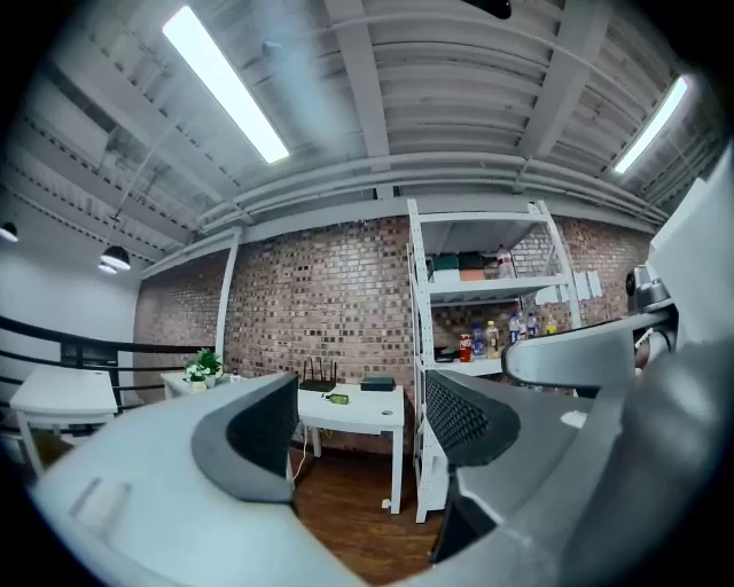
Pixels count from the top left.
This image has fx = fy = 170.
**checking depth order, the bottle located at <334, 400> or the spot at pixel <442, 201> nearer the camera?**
The bottle located at <334, 400>

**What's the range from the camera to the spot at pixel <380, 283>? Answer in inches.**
60.7 in

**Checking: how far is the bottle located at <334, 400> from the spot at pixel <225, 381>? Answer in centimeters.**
91.9 cm

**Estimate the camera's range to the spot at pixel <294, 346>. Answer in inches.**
61.0 in

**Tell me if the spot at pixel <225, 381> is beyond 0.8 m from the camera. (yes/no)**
Yes

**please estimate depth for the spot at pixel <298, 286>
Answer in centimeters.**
169.6 cm

